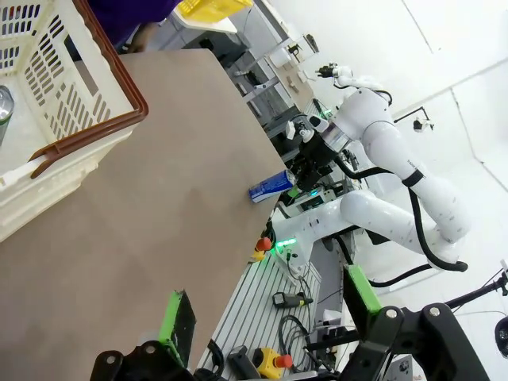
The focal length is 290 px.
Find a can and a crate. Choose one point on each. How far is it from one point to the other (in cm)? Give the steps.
Can: pixel (281, 182), depth ≈ 76.1 cm
Crate: pixel (76, 109), depth ≈ 31.5 cm
Offset in the image plane ≈ 31.0 cm
Depth offset = 76.1 − 31.5 = 44.6 cm
Distance = √(offset in the image plane² + depth offset²) = √(31.0² + 44.6²) = 54.3 cm
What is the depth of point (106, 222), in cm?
40.4
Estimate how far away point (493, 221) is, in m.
2.713
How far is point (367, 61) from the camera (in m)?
3.719
